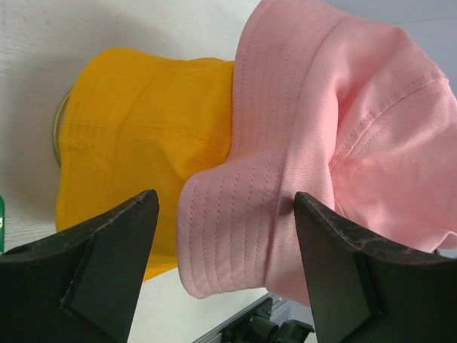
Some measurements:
Query: If someone looked at this image through the back of the sheet, on which side of the brim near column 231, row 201 would they see the pink hat, right or left?
A. left
B. right
Result: A.
Query: To increase the gap between the pink hat and the brim by moving only the pink hat, do I sweep it right or left in the image?
A. left
B. right
Result: B.
